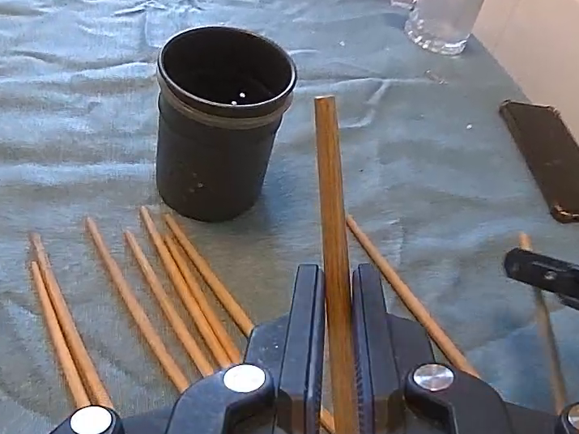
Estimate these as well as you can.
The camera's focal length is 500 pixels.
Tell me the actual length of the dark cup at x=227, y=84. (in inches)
Probably 5 in.
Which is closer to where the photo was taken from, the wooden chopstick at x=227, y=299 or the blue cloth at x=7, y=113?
That's the wooden chopstick.
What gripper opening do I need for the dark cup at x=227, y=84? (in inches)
Around 3 in across.
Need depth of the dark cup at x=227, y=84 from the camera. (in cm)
31 cm, roughly.
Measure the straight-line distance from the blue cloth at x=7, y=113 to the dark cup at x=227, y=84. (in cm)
Around 19 cm.
